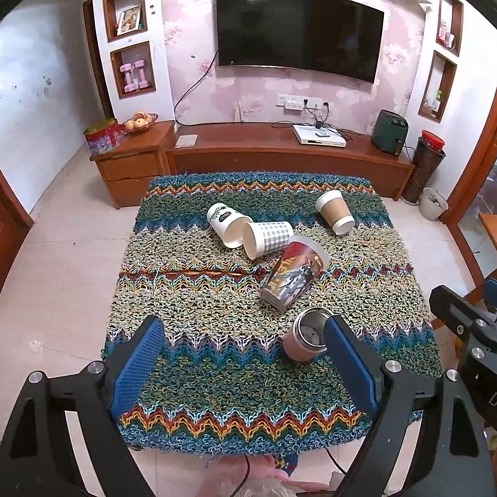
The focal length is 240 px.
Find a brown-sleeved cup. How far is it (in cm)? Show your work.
Location: (335, 212)
Edges: (324, 192), (344, 234)
Span in pixels = sqrt((344 - 324)^2 + (234 - 192)^2) = 47 px
Physical span ≈ 10.1 cm
Depth = focal length * physical span / span in pixels = 240 * 10.1 / 47 = 51.6 cm
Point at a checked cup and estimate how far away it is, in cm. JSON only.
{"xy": [267, 238], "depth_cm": 42.2}
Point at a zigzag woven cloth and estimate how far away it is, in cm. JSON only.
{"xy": [202, 382], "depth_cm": 33.1}
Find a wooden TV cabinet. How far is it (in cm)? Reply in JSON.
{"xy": [279, 152], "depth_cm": 131.3}
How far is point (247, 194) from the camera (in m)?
0.581
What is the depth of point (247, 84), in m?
1.282
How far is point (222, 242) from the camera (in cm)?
49.2
